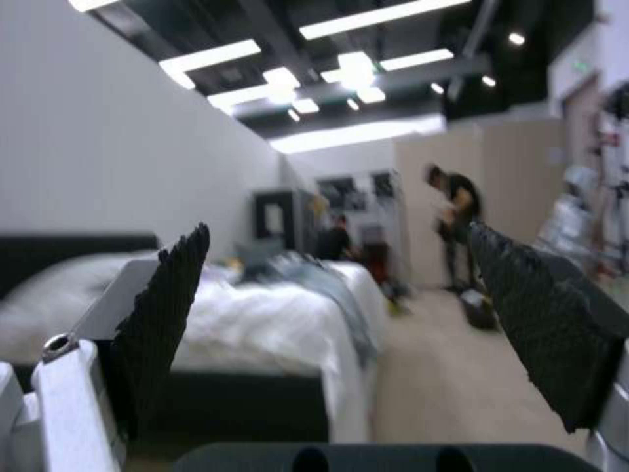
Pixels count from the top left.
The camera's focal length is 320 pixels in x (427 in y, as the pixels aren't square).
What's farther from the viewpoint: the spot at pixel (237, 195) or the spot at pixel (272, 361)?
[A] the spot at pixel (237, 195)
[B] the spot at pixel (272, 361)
A
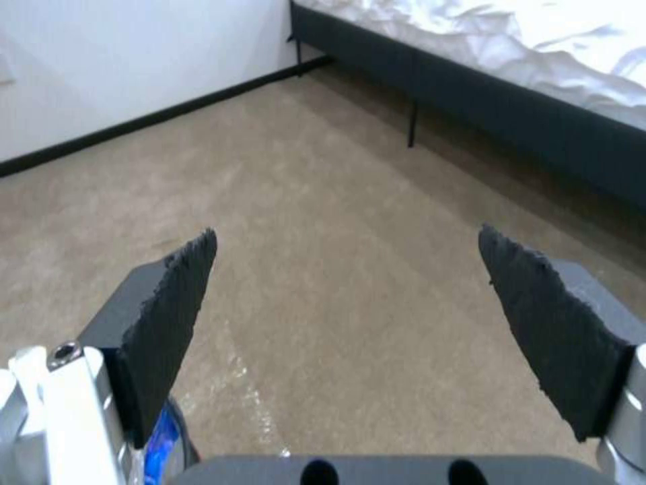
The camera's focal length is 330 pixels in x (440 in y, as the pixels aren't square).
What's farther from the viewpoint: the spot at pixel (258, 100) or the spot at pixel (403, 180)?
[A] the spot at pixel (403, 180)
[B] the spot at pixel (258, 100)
B
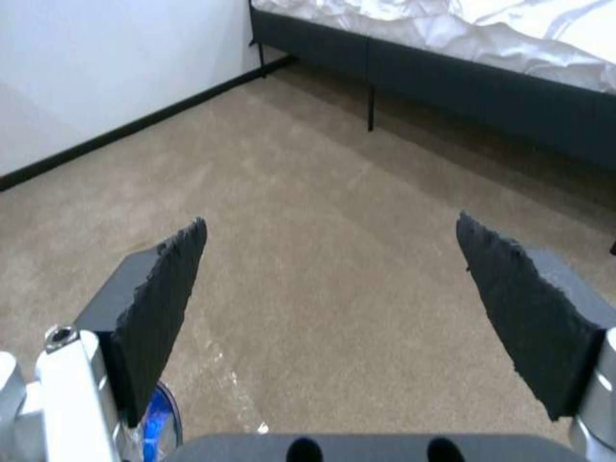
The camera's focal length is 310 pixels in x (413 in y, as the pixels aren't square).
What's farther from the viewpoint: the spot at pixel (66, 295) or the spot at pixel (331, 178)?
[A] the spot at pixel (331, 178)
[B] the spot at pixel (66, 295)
A
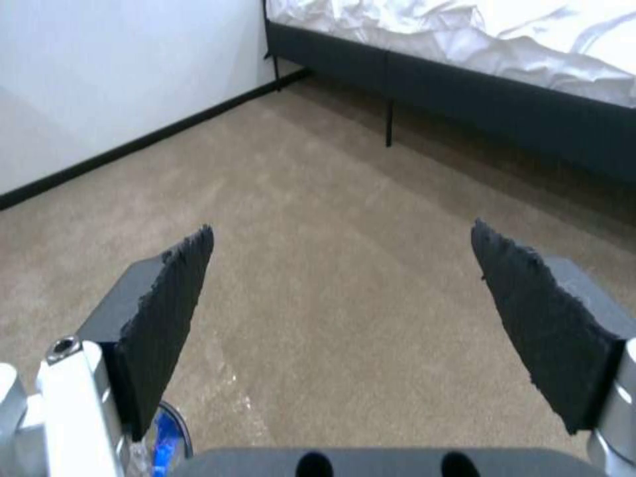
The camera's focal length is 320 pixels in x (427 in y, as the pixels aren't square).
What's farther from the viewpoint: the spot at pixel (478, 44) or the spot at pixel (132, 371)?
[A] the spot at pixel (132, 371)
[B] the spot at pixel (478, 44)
B
